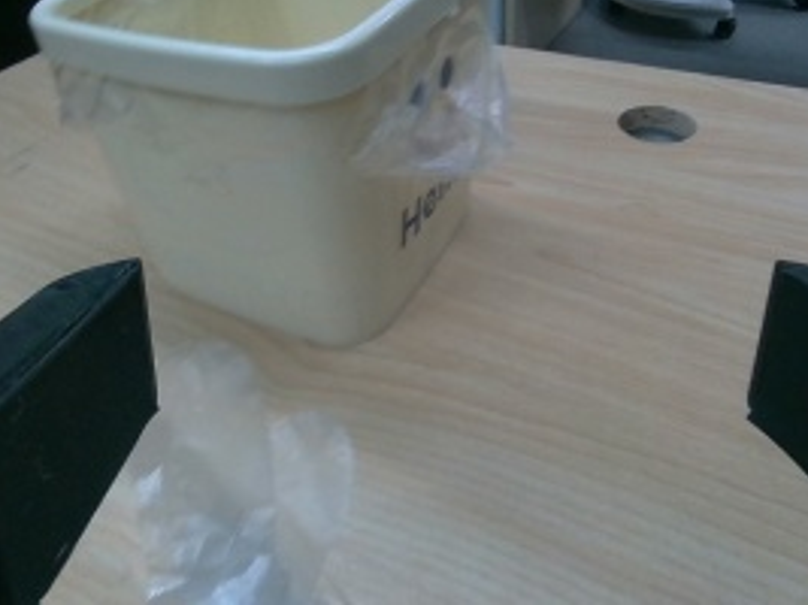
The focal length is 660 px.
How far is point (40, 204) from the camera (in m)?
0.435
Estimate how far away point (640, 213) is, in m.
0.375
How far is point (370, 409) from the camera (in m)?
0.288
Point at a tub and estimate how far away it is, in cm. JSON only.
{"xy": [273, 107], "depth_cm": 22.7}
